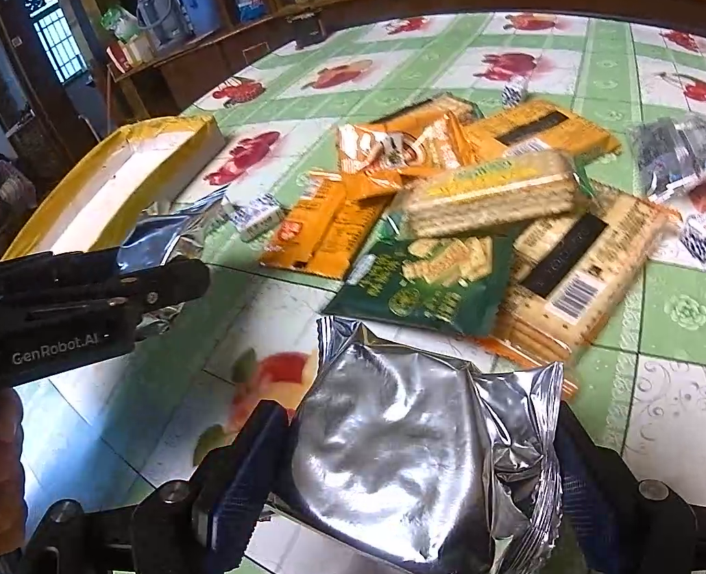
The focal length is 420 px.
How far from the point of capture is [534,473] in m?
0.09

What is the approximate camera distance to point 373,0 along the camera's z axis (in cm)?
115.2

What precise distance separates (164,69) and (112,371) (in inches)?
70.47

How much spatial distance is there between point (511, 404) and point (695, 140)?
0.20m

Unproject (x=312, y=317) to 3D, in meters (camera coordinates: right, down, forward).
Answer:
(-0.021, 0.015, 0.217)

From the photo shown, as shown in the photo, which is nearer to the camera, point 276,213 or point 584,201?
point 584,201

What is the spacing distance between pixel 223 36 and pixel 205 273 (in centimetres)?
155.7

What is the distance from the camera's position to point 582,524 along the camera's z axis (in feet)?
0.22

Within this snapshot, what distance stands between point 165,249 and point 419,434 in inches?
5.86

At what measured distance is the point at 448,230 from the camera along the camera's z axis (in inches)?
7.98

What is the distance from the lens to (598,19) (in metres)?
0.44

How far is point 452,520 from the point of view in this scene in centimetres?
7.9

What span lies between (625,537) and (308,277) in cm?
20.5

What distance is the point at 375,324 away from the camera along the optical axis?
0.653ft

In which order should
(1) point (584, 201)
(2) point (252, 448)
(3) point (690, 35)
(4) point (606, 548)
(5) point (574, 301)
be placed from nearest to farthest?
1. (4) point (606, 548)
2. (2) point (252, 448)
3. (5) point (574, 301)
4. (1) point (584, 201)
5. (3) point (690, 35)

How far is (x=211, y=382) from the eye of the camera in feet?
0.69

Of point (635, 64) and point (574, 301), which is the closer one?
point (574, 301)

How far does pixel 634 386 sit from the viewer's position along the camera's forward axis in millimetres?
138

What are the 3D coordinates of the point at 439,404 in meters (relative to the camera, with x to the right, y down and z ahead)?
(0.021, 0.029, 0.099)

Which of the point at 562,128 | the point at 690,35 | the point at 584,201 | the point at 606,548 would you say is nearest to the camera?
the point at 606,548

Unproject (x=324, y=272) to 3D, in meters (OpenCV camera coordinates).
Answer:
(-0.016, -0.008, 0.231)

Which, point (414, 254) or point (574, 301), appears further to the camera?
point (414, 254)
